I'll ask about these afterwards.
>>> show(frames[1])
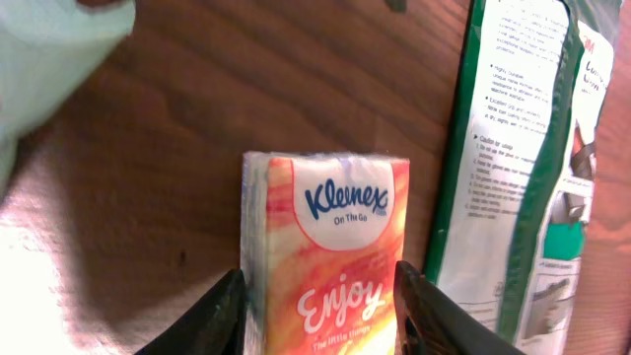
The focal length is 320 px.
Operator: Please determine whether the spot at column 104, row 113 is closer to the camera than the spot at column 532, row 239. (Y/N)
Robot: Y
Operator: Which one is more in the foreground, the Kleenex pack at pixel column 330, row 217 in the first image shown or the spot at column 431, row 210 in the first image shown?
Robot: the Kleenex pack at pixel column 330, row 217 in the first image shown
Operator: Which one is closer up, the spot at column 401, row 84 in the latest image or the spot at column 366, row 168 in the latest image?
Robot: the spot at column 366, row 168 in the latest image
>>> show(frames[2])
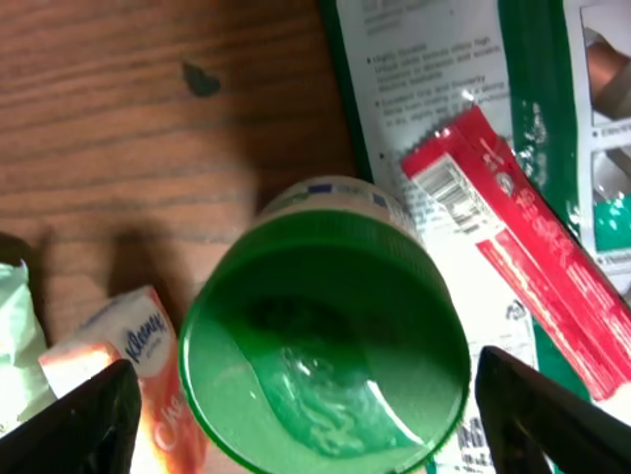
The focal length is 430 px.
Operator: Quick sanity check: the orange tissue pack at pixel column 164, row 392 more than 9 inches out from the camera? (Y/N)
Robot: N
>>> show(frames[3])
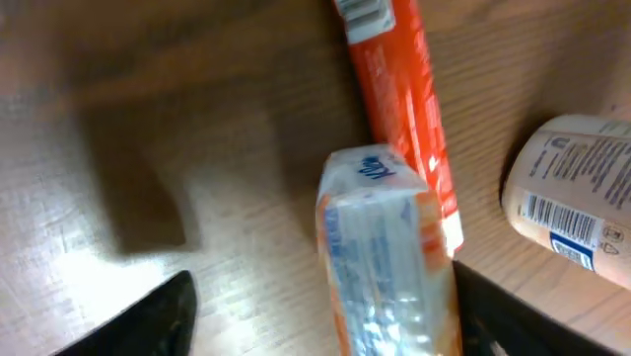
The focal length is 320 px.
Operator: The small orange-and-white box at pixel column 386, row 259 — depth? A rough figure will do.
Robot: 3 inches
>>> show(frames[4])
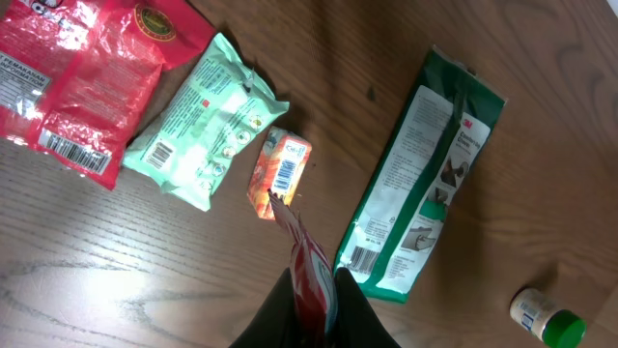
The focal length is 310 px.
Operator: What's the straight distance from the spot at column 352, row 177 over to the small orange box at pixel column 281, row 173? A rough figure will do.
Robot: 5 inches
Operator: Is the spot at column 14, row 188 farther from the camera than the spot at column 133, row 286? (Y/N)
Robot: N
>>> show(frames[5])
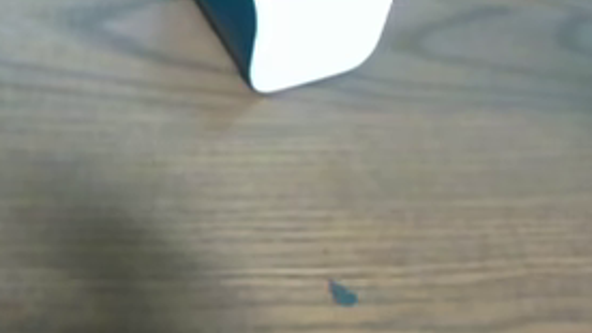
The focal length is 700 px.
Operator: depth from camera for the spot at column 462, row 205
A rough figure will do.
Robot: 15 inches
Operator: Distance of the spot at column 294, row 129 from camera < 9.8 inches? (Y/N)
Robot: N
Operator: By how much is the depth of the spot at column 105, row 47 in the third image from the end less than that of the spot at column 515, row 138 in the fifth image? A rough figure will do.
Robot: 14 inches
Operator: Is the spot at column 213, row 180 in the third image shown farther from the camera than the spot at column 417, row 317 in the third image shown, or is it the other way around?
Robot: the spot at column 213, row 180 in the third image shown
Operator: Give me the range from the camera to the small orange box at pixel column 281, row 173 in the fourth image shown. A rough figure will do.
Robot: 10 inches
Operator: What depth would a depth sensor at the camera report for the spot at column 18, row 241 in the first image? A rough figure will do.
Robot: 3 inches
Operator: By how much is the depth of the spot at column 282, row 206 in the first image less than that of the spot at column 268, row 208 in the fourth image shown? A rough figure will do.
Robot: 7 inches
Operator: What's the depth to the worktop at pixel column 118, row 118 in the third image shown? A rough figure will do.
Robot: 3 inches
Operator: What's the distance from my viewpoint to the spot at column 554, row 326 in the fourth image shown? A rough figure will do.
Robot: 19 inches
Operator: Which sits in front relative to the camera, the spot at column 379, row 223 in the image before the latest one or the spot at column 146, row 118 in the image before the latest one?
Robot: the spot at column 146, row 118 in the image before the latest one
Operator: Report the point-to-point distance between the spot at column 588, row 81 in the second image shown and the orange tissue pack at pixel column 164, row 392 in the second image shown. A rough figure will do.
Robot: 7 inches
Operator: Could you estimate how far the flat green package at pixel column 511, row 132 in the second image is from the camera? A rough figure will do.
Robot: 6 inches
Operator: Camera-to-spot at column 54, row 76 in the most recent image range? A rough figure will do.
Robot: 14 inches
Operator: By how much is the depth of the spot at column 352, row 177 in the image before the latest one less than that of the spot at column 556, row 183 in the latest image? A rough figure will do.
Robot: 3 inches
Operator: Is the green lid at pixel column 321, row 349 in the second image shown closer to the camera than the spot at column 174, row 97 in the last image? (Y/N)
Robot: Y
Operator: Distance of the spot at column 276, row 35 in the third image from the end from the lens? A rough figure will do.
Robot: 4 inches
